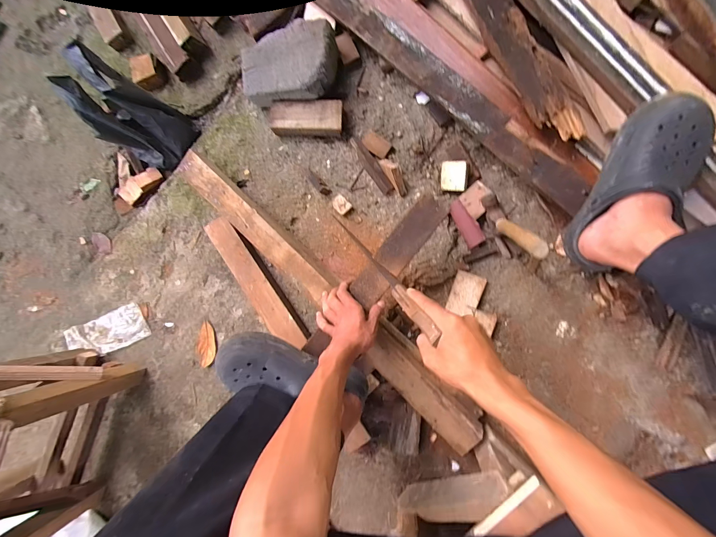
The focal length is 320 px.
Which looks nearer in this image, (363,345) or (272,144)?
(363,345)

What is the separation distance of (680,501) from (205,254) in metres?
0.854

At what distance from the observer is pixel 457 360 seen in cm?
36.9

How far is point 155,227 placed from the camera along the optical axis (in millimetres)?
792

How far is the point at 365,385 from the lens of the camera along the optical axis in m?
0.605

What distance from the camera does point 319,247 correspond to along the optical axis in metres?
0.725

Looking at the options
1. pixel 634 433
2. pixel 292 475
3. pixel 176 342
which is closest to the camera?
pixel 292 475

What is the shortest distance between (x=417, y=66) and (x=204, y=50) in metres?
0.532

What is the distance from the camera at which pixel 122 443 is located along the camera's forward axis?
0.774 meters

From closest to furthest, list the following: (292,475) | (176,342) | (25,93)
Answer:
(292,475) < (176,342) < (25,93)

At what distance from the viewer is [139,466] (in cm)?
77.3

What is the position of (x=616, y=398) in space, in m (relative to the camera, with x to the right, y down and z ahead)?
(0.495, 0.249, 0.621)

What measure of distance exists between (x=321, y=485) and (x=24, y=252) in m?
1.049

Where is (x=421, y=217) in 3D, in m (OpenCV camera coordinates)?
(0.104, -0.084, 0.531)

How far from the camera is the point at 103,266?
32.32 inches

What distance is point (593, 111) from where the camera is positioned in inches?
22.39

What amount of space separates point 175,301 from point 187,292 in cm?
4.0

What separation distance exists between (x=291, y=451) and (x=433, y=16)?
31.52 inches

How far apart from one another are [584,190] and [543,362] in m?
0.332

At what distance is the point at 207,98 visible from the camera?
79.5 centimetres

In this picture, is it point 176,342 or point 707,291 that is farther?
point 176,342

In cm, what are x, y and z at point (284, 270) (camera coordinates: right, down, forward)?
(-14.8, 0.4, 65.4)

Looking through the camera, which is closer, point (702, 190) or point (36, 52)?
point (702, 190)
